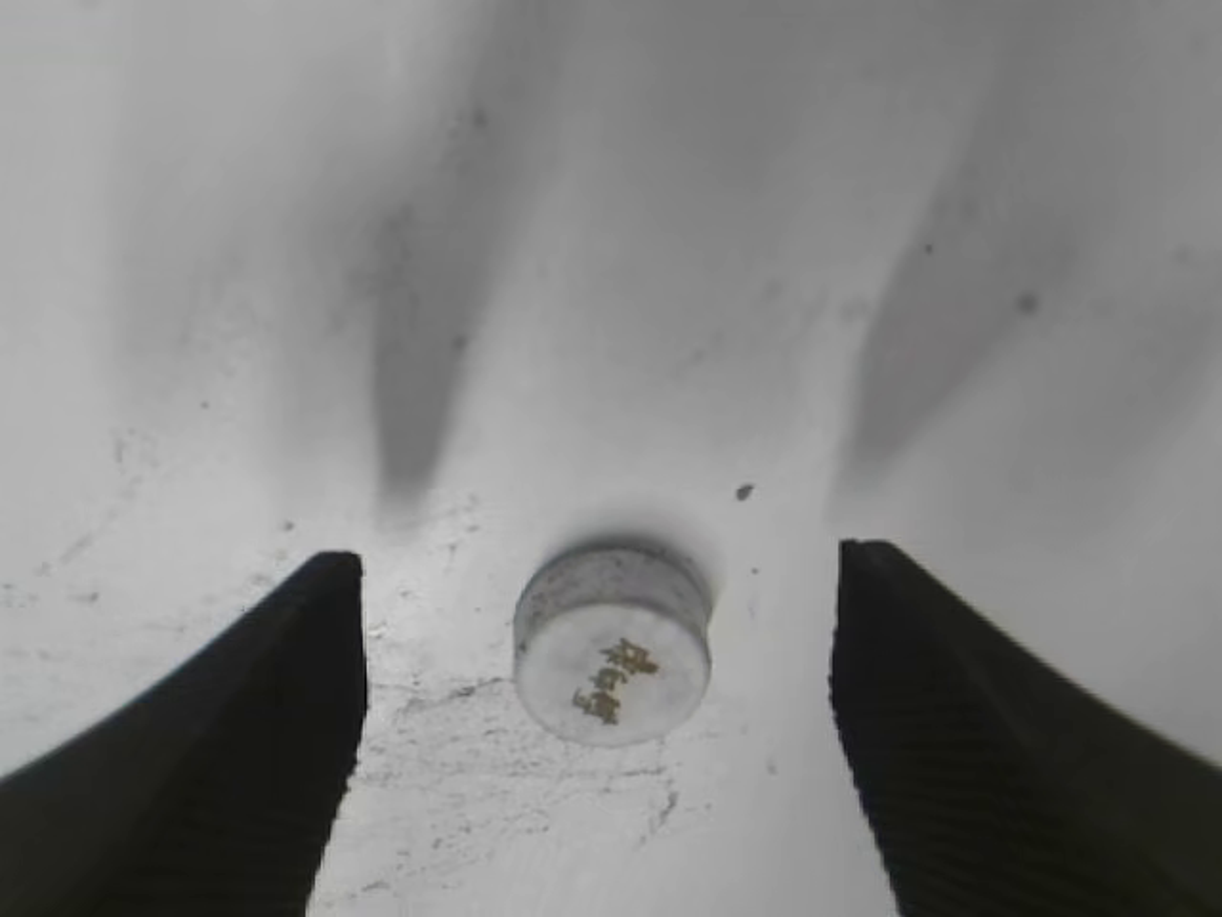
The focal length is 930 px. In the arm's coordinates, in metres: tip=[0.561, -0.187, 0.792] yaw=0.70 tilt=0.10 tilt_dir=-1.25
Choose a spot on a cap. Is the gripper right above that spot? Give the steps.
Cap: at (611, 642)
Spot straight below the gripper: (608, 567)
Gap right in the picture ≈ 0.000 m
Gap up in the picture ≈ -0.009 m
Picture right, in the arm's axes = (cos(yaw), sin(yaw)) = (cos(0.70), sin(0.70)) = (0.765, 0.644)
Picture up, in the arm's axes = (-sin(yaw), cos(yaw)) = (-0.644, 0.765)
Move = gap right × picture right + gap up × picture up = 0.000 × (0.765, 0.644) + (-0.009) × (-0.644, 0.765) = (0.006, -0.007) m
Goal = tip + move = (0.561, -0.187) + (0.006, -0.007) = (0.567, -0.194) m
Distance to move = √(0.006² + (-0.007)²) = 0.009 m
Lined up (within 0.02 m)? 0.009 < 0.02, so yes
